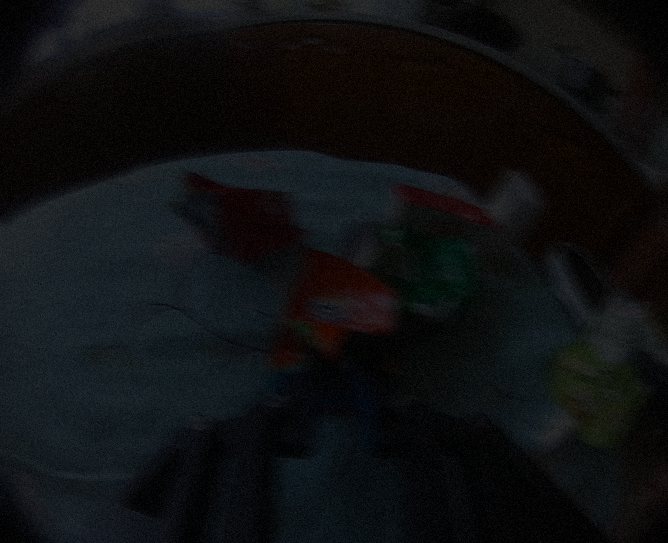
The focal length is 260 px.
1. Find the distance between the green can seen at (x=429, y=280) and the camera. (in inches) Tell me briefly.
I'd estimate 6.4 inches.
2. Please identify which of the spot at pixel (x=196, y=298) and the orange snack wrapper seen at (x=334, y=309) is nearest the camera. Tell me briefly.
The orange snack wrapper seen at (x=334, y=309) sits closer.
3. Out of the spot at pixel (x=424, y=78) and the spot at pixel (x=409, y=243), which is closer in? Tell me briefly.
Pretty sure it's the spot at pixel (x=409, y=243).
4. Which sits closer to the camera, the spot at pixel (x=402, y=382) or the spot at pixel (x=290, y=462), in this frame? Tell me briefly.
The spot at pixel (x=290, y=462), it seems.
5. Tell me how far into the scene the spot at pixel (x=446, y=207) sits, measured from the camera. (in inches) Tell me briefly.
It's roughly 7.7 inches from the lens.
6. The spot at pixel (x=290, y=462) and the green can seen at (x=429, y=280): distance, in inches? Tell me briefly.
Roughly 5.3 inches in a straight line.
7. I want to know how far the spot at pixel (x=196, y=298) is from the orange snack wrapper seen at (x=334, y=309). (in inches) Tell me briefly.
That's roughly 4.2 inches.
